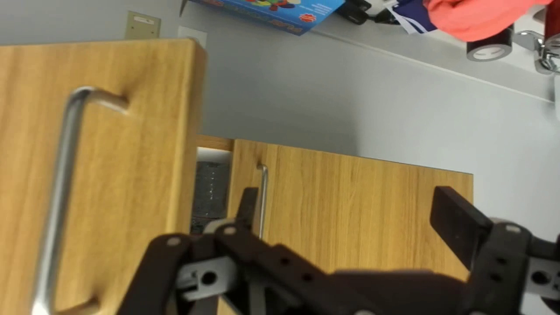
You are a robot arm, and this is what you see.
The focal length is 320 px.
depth to the wooden cabinet door at 350,209 = 19.3 inches
point 509,81 camera distance = 45.3 inches
point 25,14–the wooden cabinet door at 350,209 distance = 30.5 inches
point 540,85 depth from viewpoint = 47.1 inches
point 226,29 observed depth = 32.6 inches
distance camera to point 207,194 = 25.2 inches
